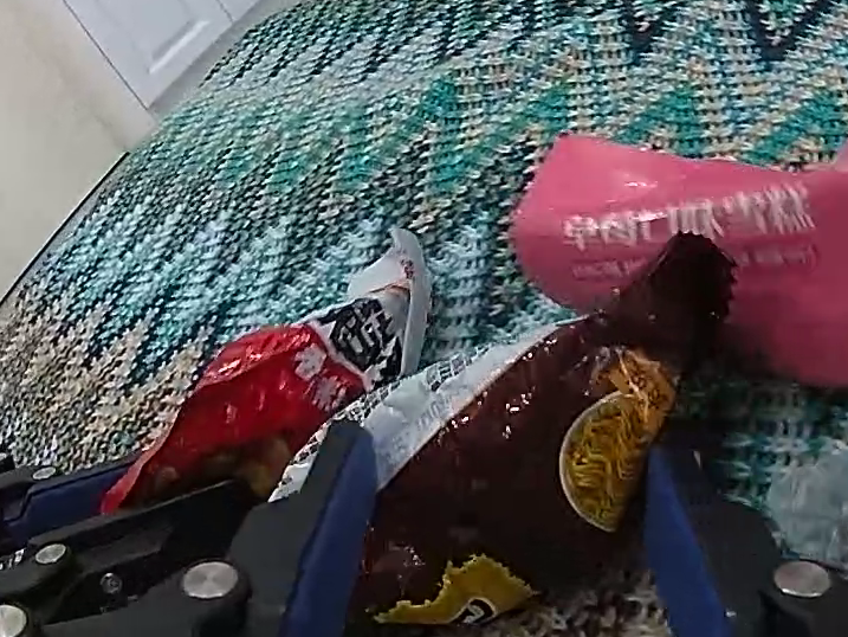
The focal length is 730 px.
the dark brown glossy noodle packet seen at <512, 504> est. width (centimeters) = 3
